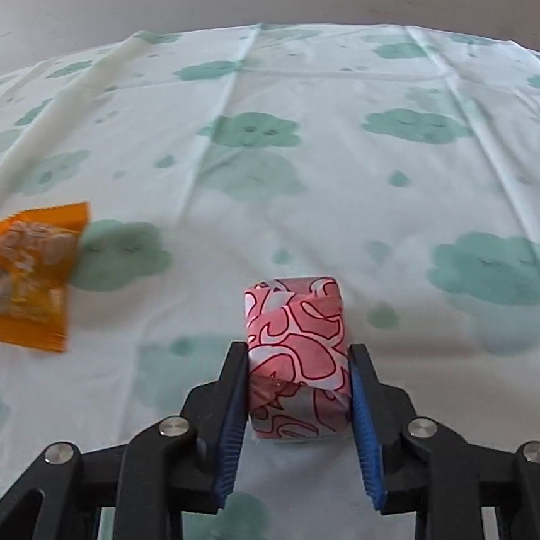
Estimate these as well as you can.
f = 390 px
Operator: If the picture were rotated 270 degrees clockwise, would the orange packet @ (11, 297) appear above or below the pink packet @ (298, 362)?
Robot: below
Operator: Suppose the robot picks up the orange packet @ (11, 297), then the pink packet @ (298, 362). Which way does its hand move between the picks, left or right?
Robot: right
